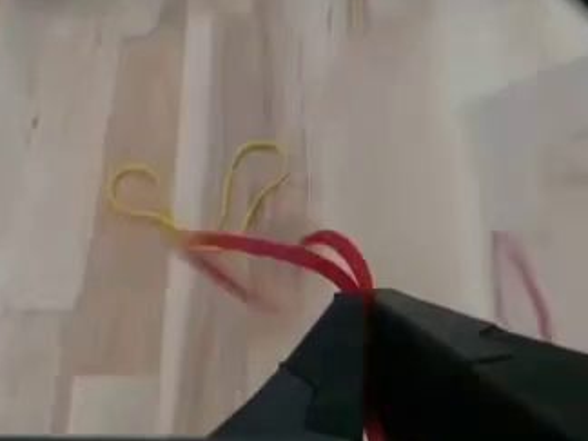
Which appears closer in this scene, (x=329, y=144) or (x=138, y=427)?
(x=138, y=427)

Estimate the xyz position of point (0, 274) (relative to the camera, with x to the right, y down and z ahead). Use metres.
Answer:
(-0.158, 0.029, 0.321)

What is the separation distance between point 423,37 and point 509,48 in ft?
0.20

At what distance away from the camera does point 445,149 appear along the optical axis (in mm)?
371

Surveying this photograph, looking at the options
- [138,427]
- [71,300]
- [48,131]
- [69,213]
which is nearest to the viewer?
[138,427]

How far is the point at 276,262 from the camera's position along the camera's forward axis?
0.33 metres

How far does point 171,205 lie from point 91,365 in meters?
0.10

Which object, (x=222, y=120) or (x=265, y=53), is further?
(x=265, y=53)

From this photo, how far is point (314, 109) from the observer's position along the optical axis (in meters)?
0.38

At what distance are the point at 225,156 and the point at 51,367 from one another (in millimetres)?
152

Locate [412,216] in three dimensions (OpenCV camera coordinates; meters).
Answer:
(0.071, -0.002, 0.349)

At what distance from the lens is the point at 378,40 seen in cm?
40.9

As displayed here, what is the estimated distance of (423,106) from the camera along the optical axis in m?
0.39

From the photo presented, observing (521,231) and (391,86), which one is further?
(391,86)

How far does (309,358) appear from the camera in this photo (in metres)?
0.08

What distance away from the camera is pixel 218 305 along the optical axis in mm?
319

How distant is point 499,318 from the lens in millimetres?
323

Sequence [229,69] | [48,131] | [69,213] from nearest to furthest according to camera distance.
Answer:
[69,213], [48,131], [229,69]

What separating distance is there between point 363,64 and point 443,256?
14.6 centimetres

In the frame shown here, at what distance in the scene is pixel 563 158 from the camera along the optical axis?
37.3 cm

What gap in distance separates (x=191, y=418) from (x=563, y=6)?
0.39 m

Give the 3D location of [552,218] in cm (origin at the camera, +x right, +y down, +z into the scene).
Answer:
(15.7, -0.1, 35.3)

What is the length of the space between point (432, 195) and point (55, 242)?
22.1cm
